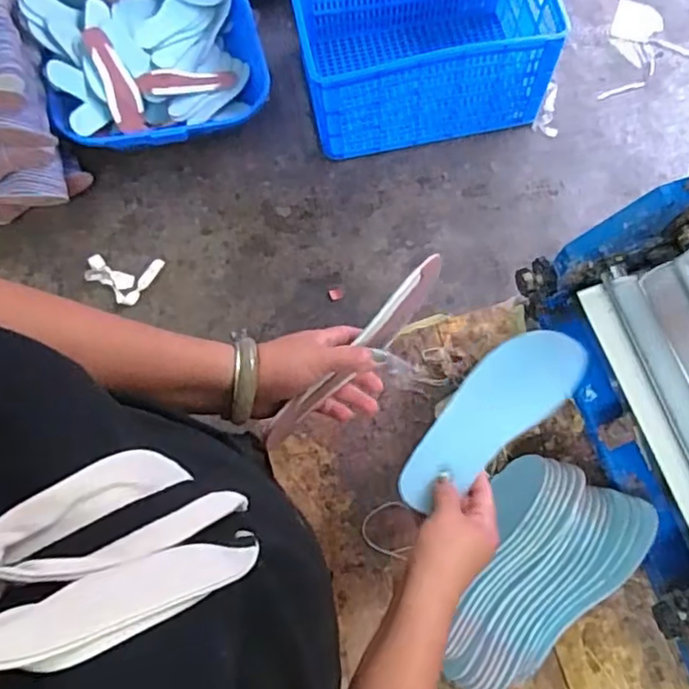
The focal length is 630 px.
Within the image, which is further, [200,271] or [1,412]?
[200,271]

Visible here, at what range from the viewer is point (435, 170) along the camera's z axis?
5.263 feet

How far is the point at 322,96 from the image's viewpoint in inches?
55.07

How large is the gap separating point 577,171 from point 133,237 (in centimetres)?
113.8

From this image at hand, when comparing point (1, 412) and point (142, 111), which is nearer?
point (1, 412)

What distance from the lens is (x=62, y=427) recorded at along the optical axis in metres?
0.23

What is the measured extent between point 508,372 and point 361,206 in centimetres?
103.2

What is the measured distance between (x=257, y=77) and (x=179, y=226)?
1.382ft

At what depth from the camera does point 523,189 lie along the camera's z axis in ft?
5.14

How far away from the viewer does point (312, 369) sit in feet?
1.70

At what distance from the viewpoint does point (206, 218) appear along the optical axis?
1593mm

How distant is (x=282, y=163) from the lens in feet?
5.34

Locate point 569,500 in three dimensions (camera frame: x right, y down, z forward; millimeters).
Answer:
(226, 156, 624)

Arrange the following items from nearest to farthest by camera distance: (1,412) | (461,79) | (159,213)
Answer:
1. (1,412)
2. (461,79)
3. (159,213)

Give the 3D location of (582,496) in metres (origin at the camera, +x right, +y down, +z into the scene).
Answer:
(0.240, 0.152, 0.624)

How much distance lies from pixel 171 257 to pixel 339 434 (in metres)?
0.98

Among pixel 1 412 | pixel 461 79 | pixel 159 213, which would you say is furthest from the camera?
pixel 159 213

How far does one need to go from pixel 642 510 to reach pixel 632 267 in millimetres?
258

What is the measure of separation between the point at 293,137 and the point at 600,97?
84.2cm

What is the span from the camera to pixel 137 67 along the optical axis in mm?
1544

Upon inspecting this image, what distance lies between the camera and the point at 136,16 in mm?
1577

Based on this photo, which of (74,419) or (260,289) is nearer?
(74,419)

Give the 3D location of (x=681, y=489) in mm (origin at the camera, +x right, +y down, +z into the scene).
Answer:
(337, 145, 615)
